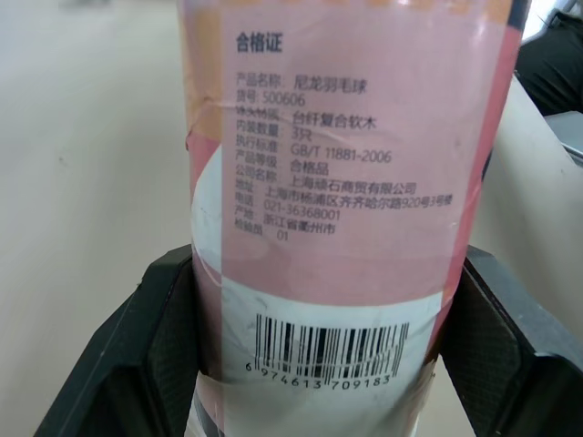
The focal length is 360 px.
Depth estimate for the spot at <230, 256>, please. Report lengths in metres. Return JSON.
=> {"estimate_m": 0.060}
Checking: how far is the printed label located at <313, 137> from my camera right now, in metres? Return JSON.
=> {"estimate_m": 0.053}
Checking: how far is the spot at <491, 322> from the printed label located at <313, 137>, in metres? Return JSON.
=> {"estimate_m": 0.044}
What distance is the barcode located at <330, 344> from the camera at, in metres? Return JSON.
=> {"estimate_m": 0.059}
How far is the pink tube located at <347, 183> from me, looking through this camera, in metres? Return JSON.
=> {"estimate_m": 0.054}
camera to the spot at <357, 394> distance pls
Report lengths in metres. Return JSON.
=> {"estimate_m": 0.064}
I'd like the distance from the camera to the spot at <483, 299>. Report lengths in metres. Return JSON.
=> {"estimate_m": 0.064}
